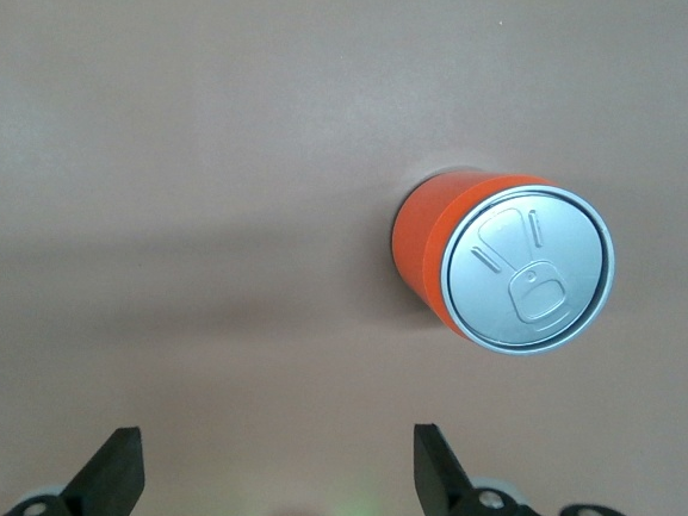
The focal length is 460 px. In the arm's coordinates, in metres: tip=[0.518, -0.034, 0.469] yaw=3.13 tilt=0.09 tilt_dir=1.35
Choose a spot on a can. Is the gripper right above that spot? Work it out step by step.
Can: at (521, 268)
Where the gripper would land: (304, 237)
Error right in the picture ~ 0.206 m
Error up in the picture ~ -0.001 m
Picture right, in the arm's axes = (cos(yaw), sin(yaw)) = (cos(3.13), sin(3.13)) = (-1.000, 0.012)
Picture up, in the arm's axes = (-sin(yaw), cos(yaw)) = (-0.012, -1.000)
Move = error right * picture right + error up * picture up = 0.206 * (-1.000, 0.012) + (-0.001) * (-0.012, -1.000) = (-0.206, 0.003) m
New position = tip + move = (0.518, -0.034) + (-0.206, 0.003) = (0.312, -0.031) m
Length of the move = sqrt((-0.206)**2 + 0.003**2) = 0.206 m
Lined up (within 0.02 m)? 0.206 >= 0.02, so no
